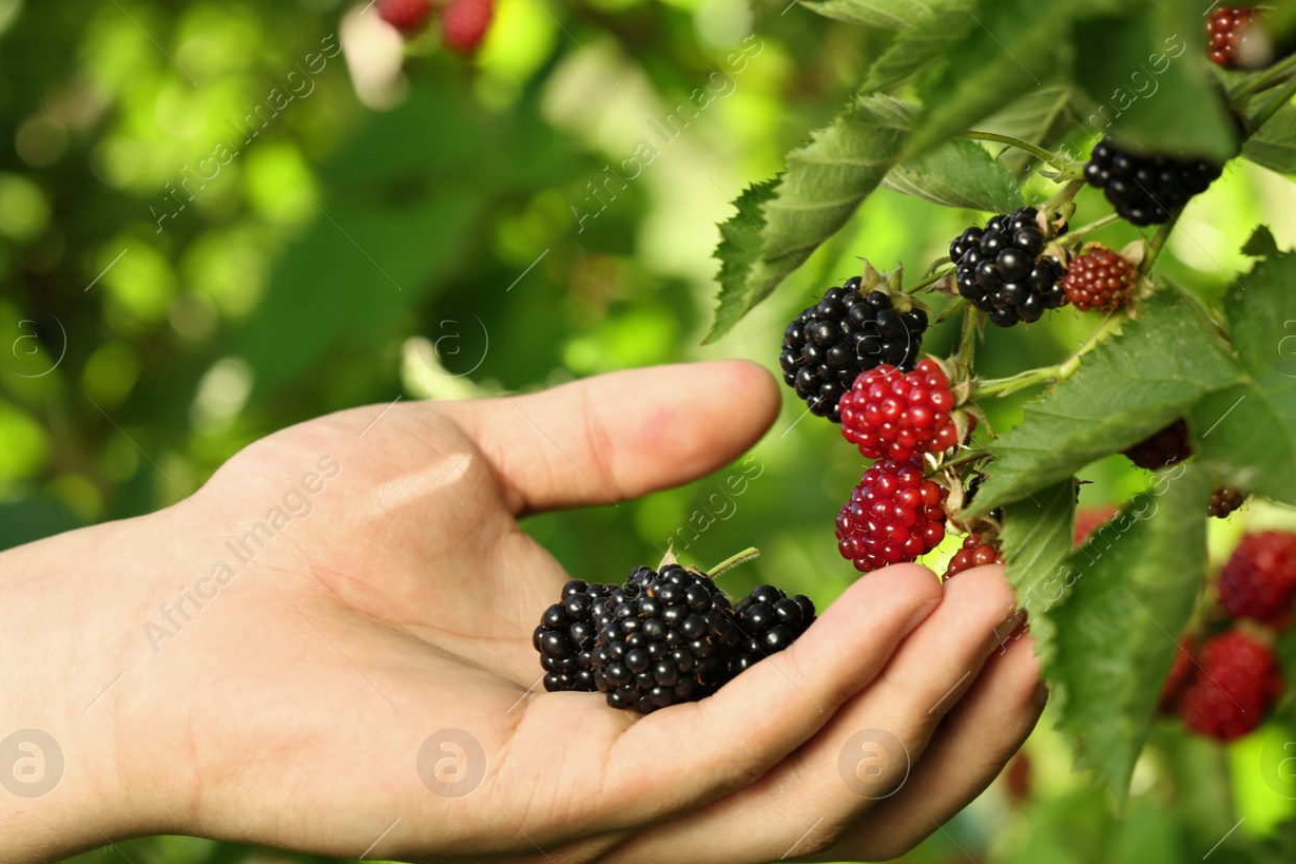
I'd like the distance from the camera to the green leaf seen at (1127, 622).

12.2 inches

